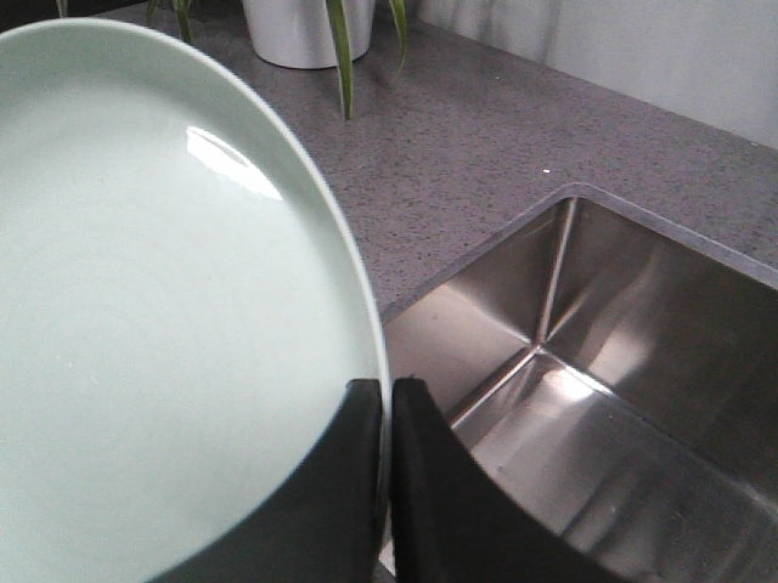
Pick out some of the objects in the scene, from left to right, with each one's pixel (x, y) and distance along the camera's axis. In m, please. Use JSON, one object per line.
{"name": "potted plant", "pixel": [287, 33], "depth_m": 0.658}
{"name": "stainless steel sink", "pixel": [612, 367], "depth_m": 0.573}

